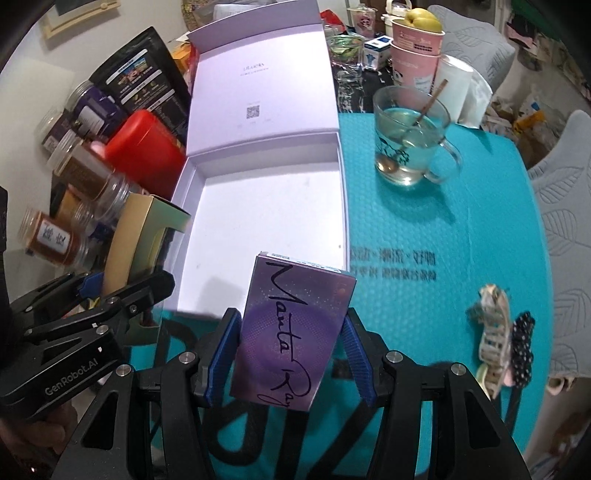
**Question:** How wide is the purple carton where the fingers would close on it (meters)?
**Answer:** 0.045 m

**Question:** Can you see whether the purple carton or the white box seen at column 261, row 184 is farther from the camera?
**Answer:** The white box

